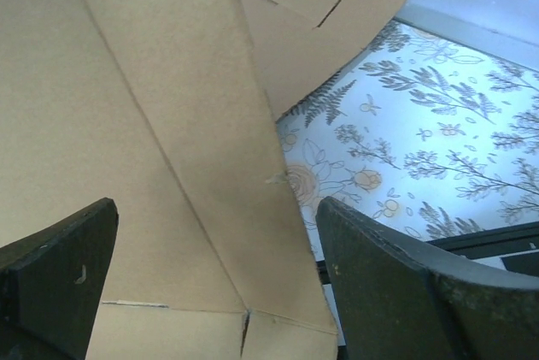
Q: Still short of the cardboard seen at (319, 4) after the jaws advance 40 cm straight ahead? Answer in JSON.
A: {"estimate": false}
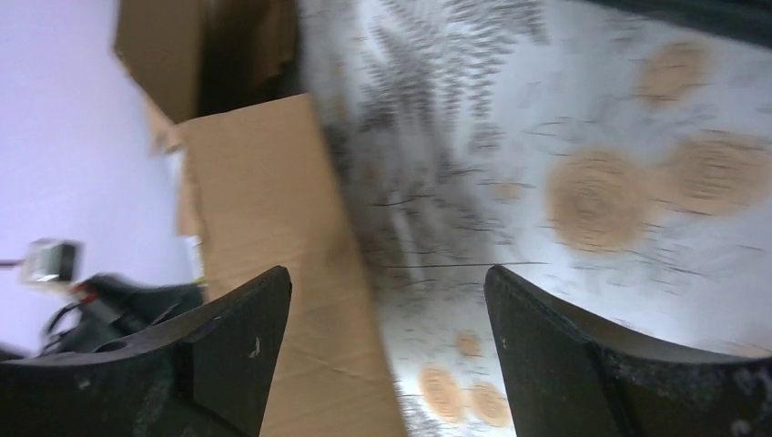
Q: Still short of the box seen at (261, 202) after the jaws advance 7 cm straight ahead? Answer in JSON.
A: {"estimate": false}
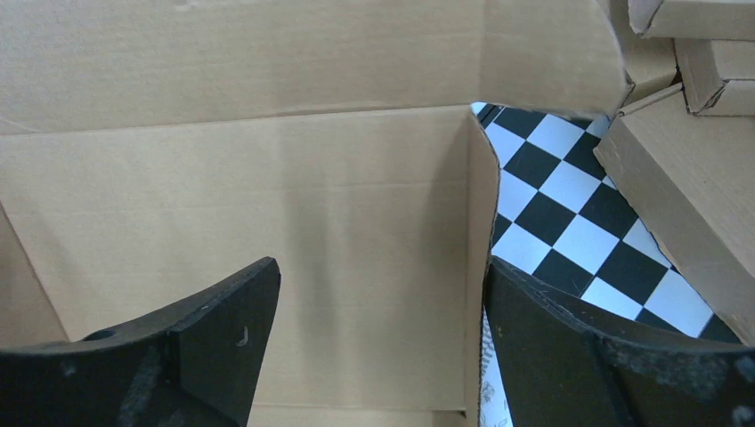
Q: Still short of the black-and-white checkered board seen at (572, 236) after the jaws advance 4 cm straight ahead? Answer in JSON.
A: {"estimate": true}
